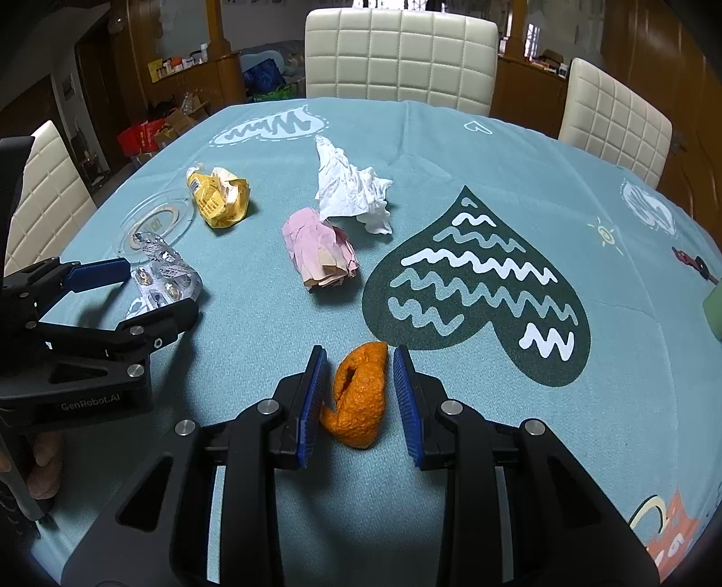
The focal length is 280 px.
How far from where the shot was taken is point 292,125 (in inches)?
12.33

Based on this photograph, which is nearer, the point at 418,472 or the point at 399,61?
the point at 418,472

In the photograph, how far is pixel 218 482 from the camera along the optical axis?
89 mm

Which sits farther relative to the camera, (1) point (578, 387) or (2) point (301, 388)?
(1) point (578, 387)

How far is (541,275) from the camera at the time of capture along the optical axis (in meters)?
0.16

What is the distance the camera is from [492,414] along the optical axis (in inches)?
4.31

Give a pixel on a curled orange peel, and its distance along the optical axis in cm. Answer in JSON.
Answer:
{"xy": [361, 397], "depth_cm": 9.6}

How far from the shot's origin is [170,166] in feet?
0.89

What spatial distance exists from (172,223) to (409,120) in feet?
1.02

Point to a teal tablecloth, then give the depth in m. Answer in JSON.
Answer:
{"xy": [451, 135], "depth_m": 0.293}

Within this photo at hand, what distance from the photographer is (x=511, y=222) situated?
192mm

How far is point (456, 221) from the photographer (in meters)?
0.19

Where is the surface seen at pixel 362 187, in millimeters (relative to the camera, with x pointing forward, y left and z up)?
(159, -1, 61)

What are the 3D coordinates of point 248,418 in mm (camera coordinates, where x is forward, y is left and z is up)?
(71, 33, -38)

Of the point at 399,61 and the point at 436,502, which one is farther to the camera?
the point at 399,61

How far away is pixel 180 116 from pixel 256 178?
2134 millimetres

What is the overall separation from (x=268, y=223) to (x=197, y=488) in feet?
0.57

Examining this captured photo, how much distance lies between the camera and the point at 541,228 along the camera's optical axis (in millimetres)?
189
